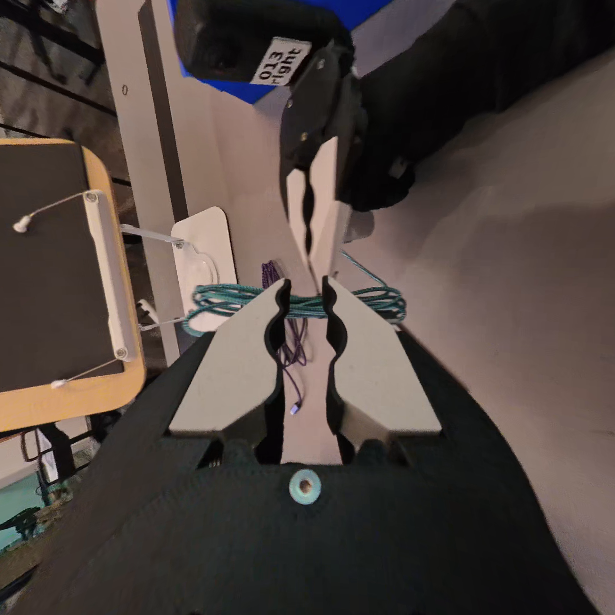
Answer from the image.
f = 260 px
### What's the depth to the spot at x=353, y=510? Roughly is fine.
5 centimetres

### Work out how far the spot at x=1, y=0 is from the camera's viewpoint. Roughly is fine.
141 centimetres

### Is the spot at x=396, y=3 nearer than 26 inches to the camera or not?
yes

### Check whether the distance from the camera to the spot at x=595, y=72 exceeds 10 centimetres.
yes

